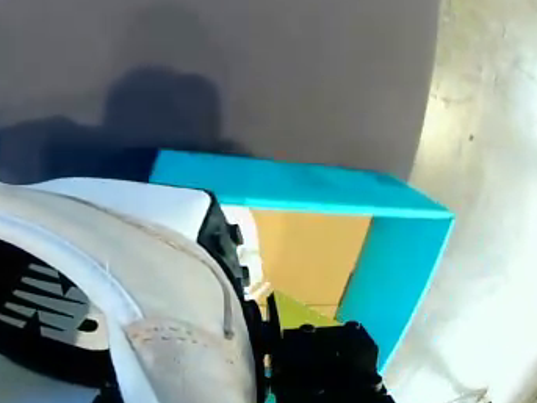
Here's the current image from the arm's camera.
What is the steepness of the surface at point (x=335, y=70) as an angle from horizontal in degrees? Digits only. 0
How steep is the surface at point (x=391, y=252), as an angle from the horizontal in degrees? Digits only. 87
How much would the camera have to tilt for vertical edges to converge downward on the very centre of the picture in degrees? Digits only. 27
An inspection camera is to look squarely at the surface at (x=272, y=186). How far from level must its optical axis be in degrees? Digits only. 2
